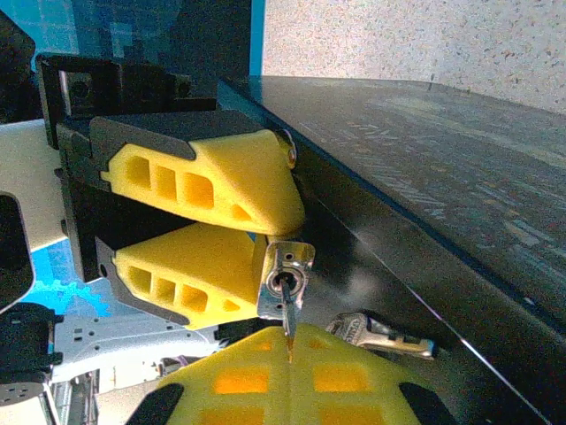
Looking at the wrist camera feed, what's the up/down separation between the padlock at (285, 282) and the gripper's pointing line (m)?
up: 0.008
What's the forward offset of the padlock at (285, 282) from the fingertips along the tool axis (m)?
0.017
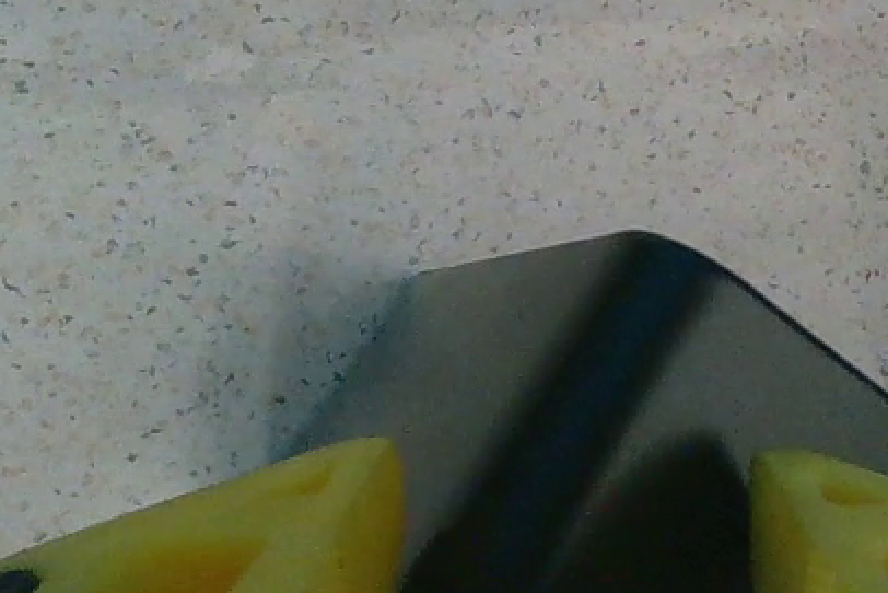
Looking at the wrist camera feed, what's the up/down separation between the box at (582, 355) and the gripper's pointing line (m)?
up: 0.007
What's the forward offset of the box at (582, 355) from the fingertips along the tool axis (m)?
0.014
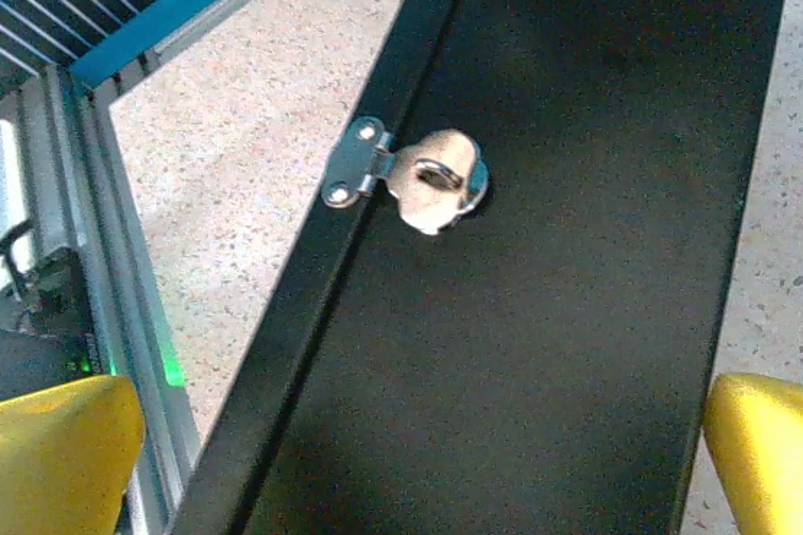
Looking at the wrist camera feed, what's the up/down separation between the silver hasp at (408, 178) and the gripper's pointing line (m)?
up: 0.020
What's the forward offset of the silver hasp at (408, 178) from the fingertips along the tool axis (m)?
0.045
